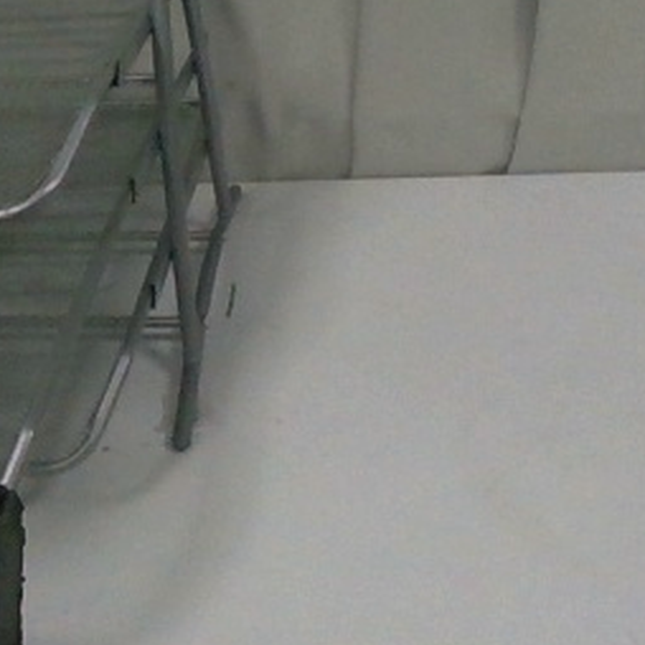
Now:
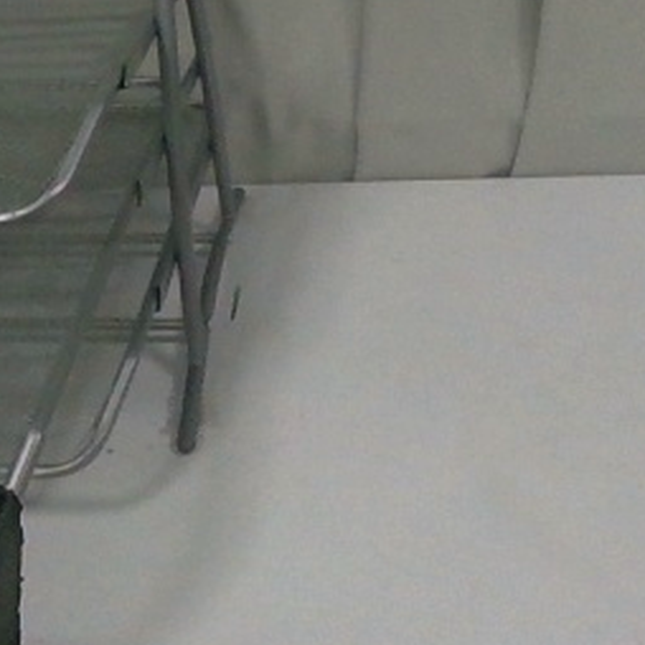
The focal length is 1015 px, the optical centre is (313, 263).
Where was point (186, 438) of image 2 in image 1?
[181, 435]
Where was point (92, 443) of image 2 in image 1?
[87, 440]
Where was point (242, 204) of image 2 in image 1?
[238, 201]
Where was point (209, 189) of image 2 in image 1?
[205, 186]
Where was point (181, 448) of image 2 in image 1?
[176, 445]
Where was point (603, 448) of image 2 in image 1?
[599, 444]
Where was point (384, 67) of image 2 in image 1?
[380, 64]
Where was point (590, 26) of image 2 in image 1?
[586, 23]
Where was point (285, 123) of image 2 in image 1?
[282, 120]
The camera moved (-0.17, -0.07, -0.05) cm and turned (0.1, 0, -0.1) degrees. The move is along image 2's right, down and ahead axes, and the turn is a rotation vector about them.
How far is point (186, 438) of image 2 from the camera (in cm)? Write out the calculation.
Match in image 1: (181, 435)
Lens distortion: small
Without the rotation = (181, 435) rotated by (-0.1, 0, 0.1) degrees = (181, 437)
Disparity in x = 181 - 186 = -5 px, too small to triangulate
Depth by eye: about 50.1 cm
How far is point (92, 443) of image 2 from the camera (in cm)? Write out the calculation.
Match in image 1: (87, 440)
Lens distortion: small
Without the rotation = (87, 440) rotated by (-0.1, 0, 0.1) degrees = (87, 441)
Disparity in x = 87 - 92 = -5 px, too small to triangulate
Depth by eye: about 43.3 cm
